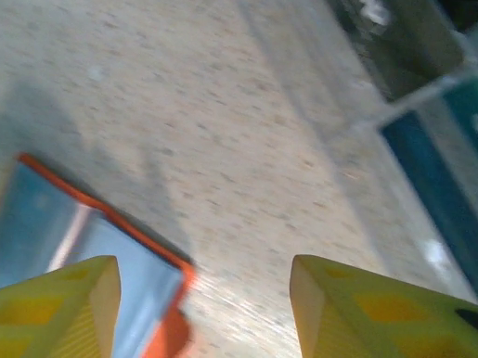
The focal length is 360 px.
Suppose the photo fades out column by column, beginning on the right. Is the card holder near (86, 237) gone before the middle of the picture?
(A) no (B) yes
A
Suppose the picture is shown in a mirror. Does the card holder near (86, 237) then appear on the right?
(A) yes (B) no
A
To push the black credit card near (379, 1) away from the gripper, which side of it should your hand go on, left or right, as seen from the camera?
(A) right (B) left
B
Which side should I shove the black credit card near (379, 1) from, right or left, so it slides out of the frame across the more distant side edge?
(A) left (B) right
B
